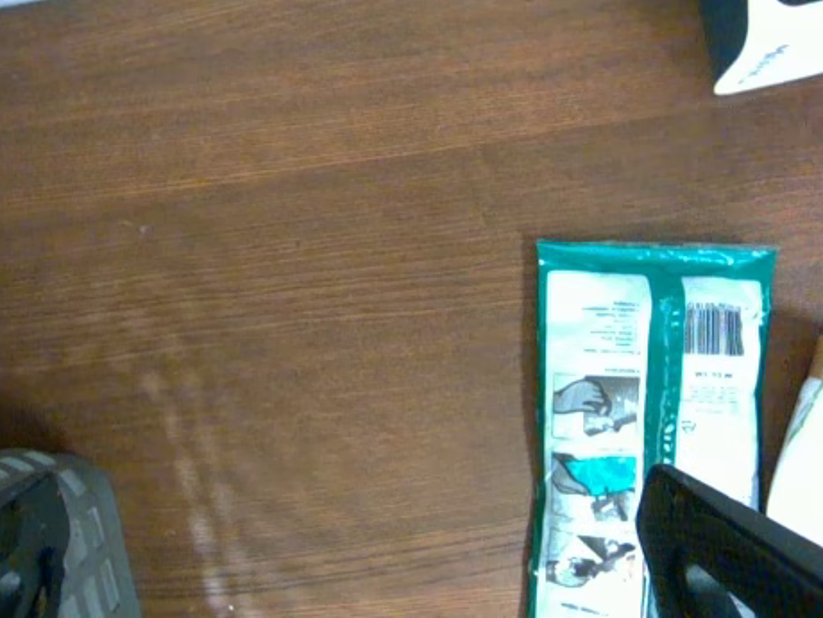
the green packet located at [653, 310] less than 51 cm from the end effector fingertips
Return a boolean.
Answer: true
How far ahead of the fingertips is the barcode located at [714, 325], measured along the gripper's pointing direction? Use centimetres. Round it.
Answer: 23 cm
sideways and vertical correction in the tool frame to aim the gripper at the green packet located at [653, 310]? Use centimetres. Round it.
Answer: right by 18 cm, down by 9 cm
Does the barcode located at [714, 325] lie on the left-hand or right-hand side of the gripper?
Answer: right
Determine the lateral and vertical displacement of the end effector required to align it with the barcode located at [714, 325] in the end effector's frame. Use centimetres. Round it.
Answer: right by 21 cm, down by 9 cm
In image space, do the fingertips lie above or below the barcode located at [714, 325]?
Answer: below
